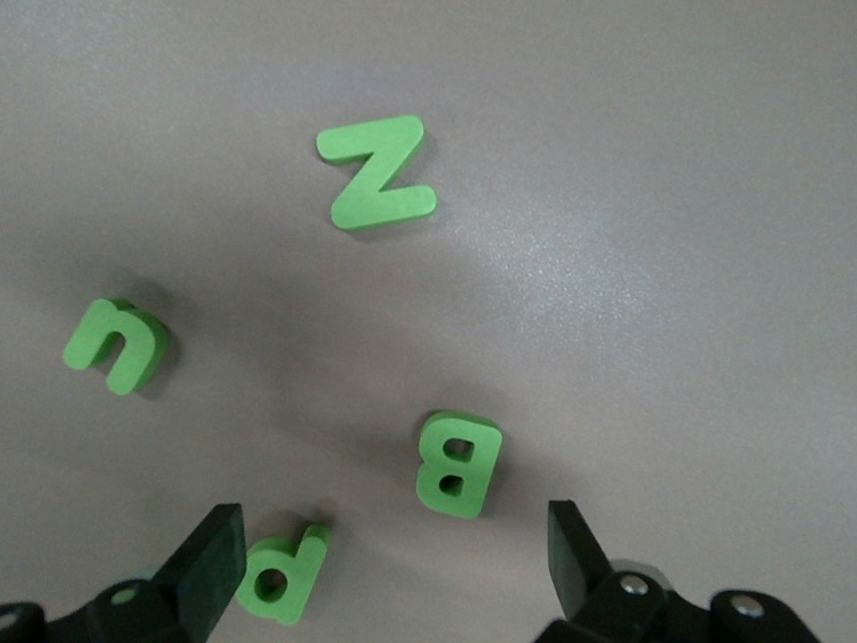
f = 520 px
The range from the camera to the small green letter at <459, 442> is 16.6 cm.
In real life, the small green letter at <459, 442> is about 3.2 cm long.
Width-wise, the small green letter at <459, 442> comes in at 2.3 cm.
